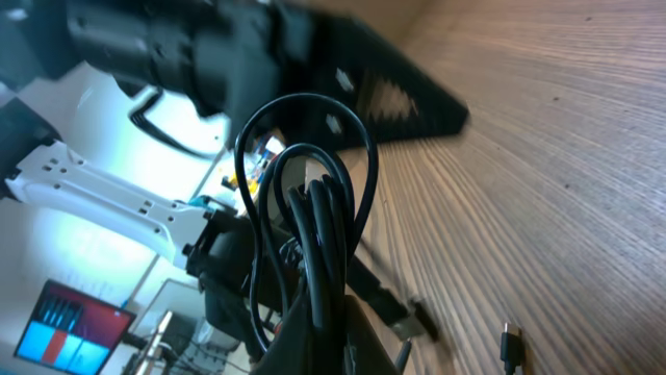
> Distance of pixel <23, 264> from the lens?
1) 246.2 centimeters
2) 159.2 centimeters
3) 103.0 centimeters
1
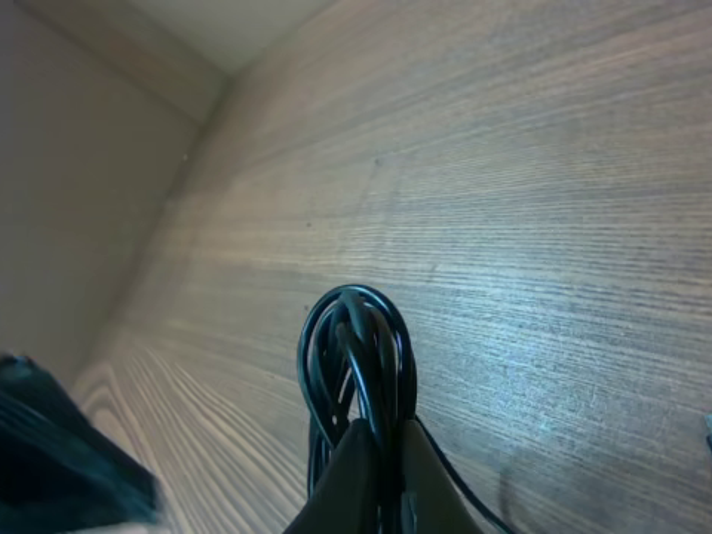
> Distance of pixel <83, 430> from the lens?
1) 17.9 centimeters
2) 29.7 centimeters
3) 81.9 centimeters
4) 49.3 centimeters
1
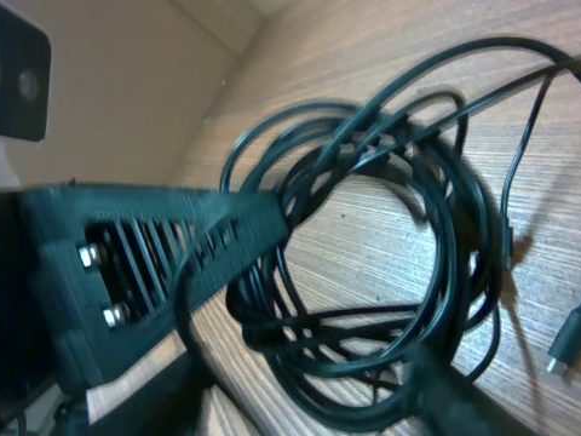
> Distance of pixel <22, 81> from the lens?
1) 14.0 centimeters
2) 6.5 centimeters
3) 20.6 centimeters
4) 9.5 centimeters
1
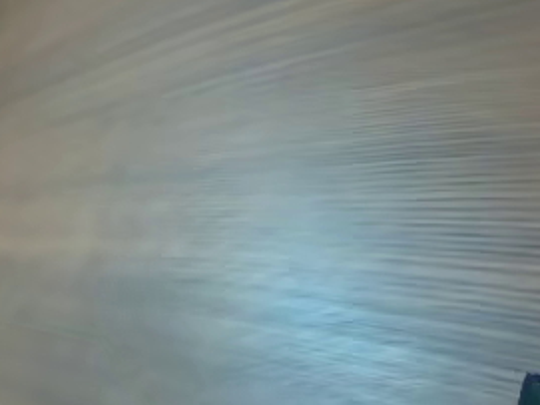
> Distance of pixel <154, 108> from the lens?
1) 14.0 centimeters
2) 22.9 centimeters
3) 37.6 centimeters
3
